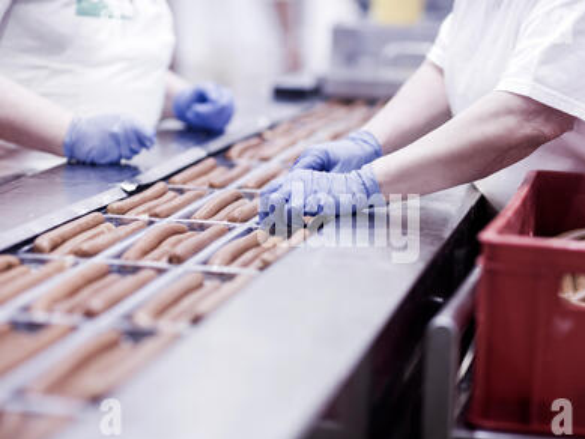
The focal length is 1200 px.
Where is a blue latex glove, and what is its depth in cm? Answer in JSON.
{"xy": [319, 194], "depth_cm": 170.8}
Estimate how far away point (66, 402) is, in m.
1.242
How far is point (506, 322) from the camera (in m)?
1.434
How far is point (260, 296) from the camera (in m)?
1.415
